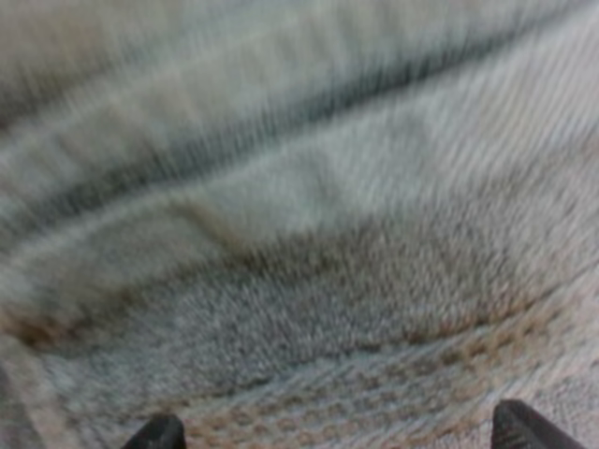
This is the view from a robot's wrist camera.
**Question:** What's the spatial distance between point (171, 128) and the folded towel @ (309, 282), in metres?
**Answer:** Roughly 0.058 m.

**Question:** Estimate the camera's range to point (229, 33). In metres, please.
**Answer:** Roughly 0.147 m.

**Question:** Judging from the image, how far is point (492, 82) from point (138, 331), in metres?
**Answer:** Roughly 0.123 m.

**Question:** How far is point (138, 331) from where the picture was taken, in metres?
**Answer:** Roughly 0.169 m.

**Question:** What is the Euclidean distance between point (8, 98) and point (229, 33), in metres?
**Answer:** Roughly 0.060 m.

